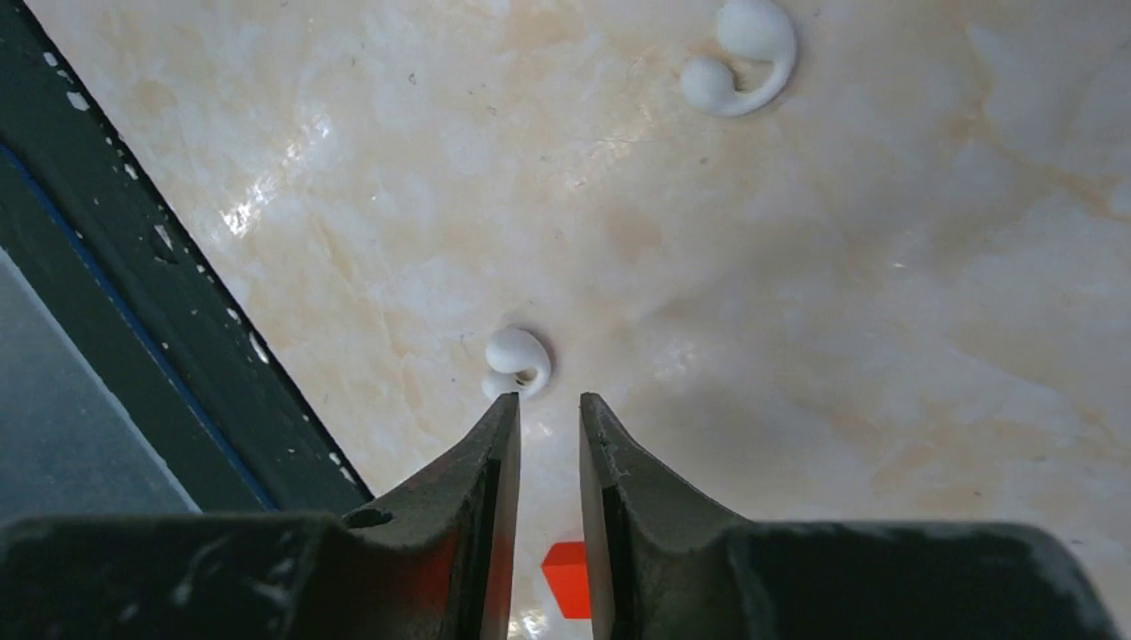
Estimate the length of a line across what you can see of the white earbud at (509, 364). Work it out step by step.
Real size ≈ 2.1 cm
Endpoints: (487, 364), (550, 364)
Size in the image = 550 - 487 = 63 px
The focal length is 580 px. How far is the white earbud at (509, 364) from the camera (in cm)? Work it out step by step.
Depth = focal length · real size / size in the image = 580 · 2.1 / 63 = 19.3 cm
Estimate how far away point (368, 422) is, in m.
0.242
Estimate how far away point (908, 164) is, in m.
0.136
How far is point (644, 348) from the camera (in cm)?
18.0
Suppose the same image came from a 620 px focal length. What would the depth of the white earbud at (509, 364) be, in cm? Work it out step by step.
Depth = focal length · real size / size in the image = 620 · 2.1 / 63 = 20.7 cm
